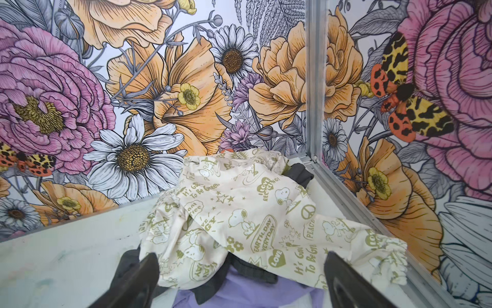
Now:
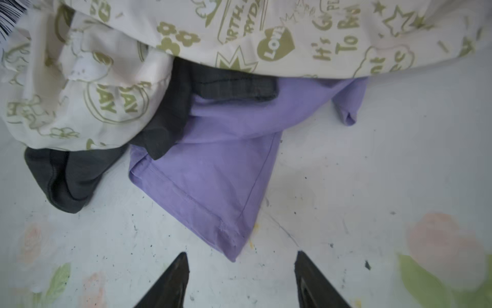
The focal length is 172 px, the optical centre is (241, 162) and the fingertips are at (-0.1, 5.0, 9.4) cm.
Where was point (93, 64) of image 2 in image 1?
[198, 252]
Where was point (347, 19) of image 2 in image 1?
[310, 256]
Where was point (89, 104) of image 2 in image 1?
[191, 271]
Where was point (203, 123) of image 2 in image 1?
[231, 285]
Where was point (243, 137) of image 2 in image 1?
[254, 304]
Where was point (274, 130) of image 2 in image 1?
[273, 305]
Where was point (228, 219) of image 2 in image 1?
out of view
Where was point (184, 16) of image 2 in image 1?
[238, 234]
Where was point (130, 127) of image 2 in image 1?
[198, 283]
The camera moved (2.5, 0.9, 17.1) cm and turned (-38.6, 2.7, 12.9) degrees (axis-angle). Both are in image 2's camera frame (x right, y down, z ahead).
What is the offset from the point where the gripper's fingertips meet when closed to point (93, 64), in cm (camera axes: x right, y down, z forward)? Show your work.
Match in image 1: (198, 252)
Lens distortion: small
Corrected for the turn = (198, 252) rotated by (38.6, -2.7, -12.9) degrees = (201, 137)
Shift in x = 201 - 93 = 108 px
Pixels from centre = 201 - 241 = -40 px
Depth = (focal length · move right - pixels from centre · move ahead) / shift = (172 · 2.5 - (-40) · 17.1) / 108 = (430 - (-684)) / 108 = 1114 / 108 = 10.3 cm
Right of the camera ≈ -8.8 cm
Down from the camera ≈ -5.5 cm
Offset = (right, down, depth) - fingertips = (-8.8, -5.5, 10.3) - (-0.1, 5.0, 9.4) = (-8.7, -10.5, 0.9) cm
Between the fingers? no
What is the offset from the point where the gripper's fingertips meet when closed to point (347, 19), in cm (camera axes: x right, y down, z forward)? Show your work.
Match in image 1: (310, 256)
Lens distortion: small, but non-square pixels can throw off triangulation
Depth by eye ≈ 12.1 cm
Right of the camera ≈ 7.4 cm
Down from the camera ≈ -9.4 cm
Offset = (right, down, depth) - fingertips = (7.4, -9.4, 12.1) - (-0.1, 5.0, 9.4) = (7.5, -14.4, 2.7) cm
Between the fingers? no
